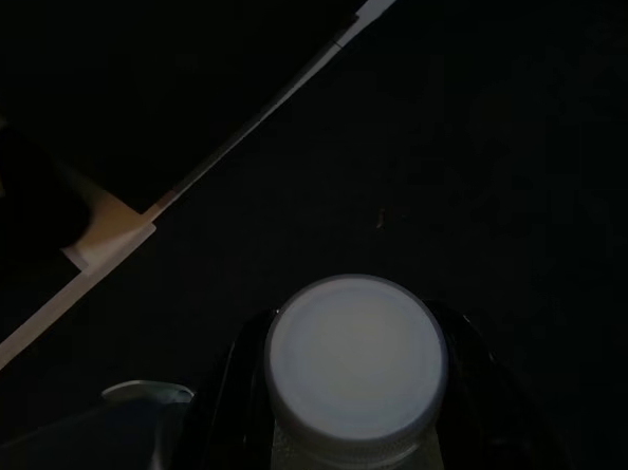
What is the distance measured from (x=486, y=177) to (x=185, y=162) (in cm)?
46.7

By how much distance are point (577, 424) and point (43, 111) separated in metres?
0.757

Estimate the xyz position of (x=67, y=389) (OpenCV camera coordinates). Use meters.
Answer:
(-0.356, 0.222, 0.611)

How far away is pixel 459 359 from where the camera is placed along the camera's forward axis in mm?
77

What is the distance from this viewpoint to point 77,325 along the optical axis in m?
0.631

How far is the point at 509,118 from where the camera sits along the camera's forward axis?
2.318ft

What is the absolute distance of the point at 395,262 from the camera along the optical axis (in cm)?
65.7

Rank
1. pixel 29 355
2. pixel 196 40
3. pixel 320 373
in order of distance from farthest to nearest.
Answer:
1. pixel 29 355
2. pixel 196 40
3. pixel 320 373

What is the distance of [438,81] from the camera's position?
720 mm

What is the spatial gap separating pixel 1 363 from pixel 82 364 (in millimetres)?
118

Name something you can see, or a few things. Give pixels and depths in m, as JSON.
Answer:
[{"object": "white cap", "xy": [356, 356], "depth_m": 0.074}]

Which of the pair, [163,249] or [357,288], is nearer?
[357,288]

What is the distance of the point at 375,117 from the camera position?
70.7 centimetres

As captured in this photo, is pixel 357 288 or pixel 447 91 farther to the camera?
pixel 447 91

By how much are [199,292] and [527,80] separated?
2.097 ft

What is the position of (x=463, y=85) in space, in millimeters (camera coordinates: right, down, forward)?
(251, -253, 719)

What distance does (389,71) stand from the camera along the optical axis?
72.4 centimetres

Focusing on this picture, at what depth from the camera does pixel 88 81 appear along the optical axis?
38.6 centimetres
